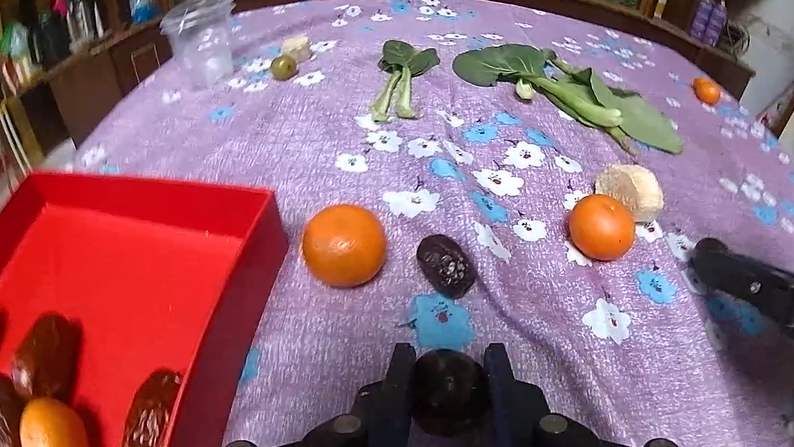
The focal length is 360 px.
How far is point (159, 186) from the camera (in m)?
0.128
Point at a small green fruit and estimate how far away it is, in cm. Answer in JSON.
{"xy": [284, 67], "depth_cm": 25.7}
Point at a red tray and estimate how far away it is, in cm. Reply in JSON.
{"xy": [239, 275], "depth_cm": 11.2}
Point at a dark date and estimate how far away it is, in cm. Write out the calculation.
Position in the image: (447, 264)
Endpoints: (423, 238), (468, 291)
Apparent span = √((468 - 423)² + (291 - 238)²) = 70 px
True span ≈ 2.8 cm
Depth = focal length · true span / apparent span = 360 · 2.8 / 70 = 14.4 cm
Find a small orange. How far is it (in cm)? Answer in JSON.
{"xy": [706, 90], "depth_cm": 36.8}
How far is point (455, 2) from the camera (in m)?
0.464
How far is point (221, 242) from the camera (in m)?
0.149
